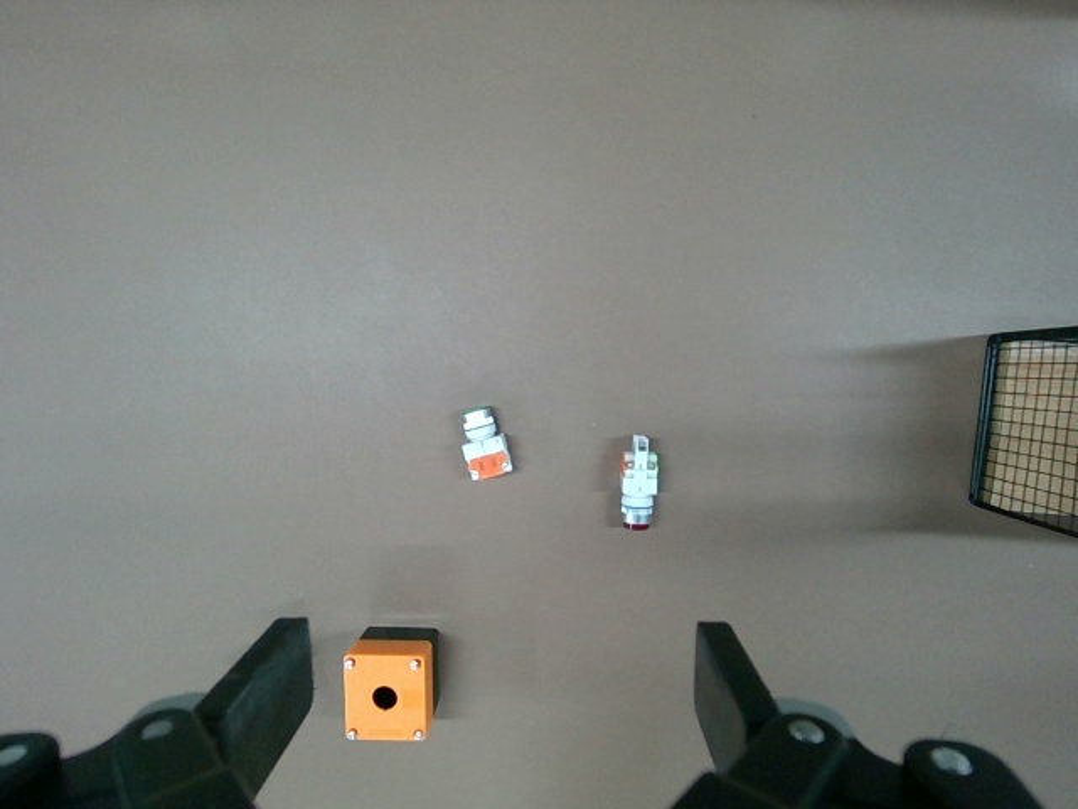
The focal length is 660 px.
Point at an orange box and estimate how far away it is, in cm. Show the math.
Pixel: (391, 678)
Edges: (344, 684), (435, 684)
Size in the image = 435 - 344 = 91 px
Physical size ≈ 7.9 cm
Depth = focal length × physical size / size in the image = 660 × 7.9 / 91 = 57.3 cm
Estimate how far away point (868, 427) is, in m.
0.60
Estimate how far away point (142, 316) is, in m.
0.61
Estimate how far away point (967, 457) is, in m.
0.60
